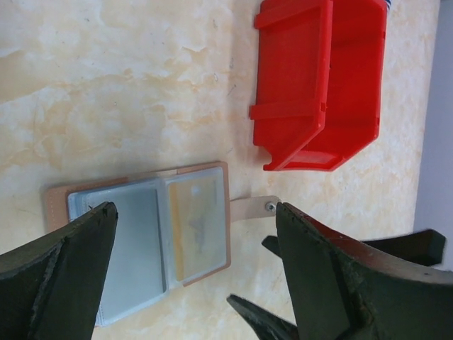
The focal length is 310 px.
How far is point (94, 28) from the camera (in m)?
0.207
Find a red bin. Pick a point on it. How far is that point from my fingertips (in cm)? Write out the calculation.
Where the fingertips would meet: pixel (194, 210), depth ≈ 14.9 cm
Red bin: pixel (322, 35), depth ≈ 24.7 cm
Forward = object depth - fingertip depth = 24.7 - 14.9 = 9.8 cm
Right of the fingertips ≈ 10.3 cm
Down from the fingertips ≈ -12.8 cm
Distance = √(forward² + right² + down²) = √(9.8² + 10.3² + (-12.8)²) = 19.1 cm
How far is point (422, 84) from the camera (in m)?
0.641
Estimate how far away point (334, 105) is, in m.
0.335
